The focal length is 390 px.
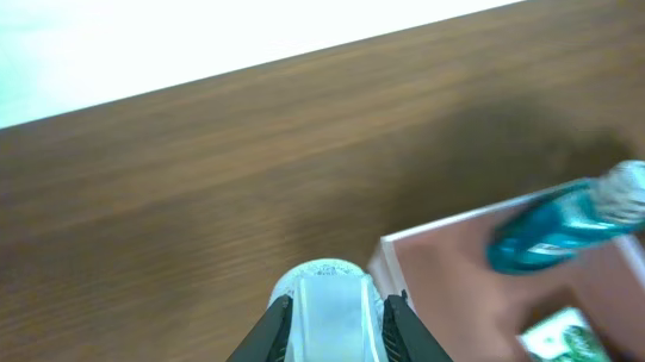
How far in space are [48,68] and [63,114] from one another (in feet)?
0.251

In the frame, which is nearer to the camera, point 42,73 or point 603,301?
point 603,301

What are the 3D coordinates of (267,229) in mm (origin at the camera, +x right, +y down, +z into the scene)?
(-56, 50, 405)

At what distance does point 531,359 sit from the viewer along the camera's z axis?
1.118 ft

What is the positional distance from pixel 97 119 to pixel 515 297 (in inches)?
19.77

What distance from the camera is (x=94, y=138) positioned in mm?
459

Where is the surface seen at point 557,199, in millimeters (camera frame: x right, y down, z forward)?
(178, 14, 283)

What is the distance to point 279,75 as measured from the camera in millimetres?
496

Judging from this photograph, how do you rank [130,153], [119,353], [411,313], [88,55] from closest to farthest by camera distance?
[411,313]
[119,353]
[88,55]
[130,153]

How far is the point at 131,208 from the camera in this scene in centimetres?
41.9

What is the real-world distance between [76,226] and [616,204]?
1.560 ft

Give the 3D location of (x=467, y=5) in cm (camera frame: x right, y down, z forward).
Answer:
(20.3, -24.5, 52.5)

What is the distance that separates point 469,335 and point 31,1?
49.5 centimetres

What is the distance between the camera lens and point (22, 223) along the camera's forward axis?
41.5cm

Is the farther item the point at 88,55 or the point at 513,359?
the point at 88,55

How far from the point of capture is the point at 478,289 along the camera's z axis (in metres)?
0.370

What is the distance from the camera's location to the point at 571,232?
26.7 cm

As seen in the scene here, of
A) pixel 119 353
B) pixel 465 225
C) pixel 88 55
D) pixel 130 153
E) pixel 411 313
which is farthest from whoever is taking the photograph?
pixel 130 153

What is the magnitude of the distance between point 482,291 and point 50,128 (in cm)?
51.2

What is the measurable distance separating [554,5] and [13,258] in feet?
2.450

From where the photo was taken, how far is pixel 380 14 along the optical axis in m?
0.492

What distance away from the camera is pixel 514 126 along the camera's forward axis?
1.487ft
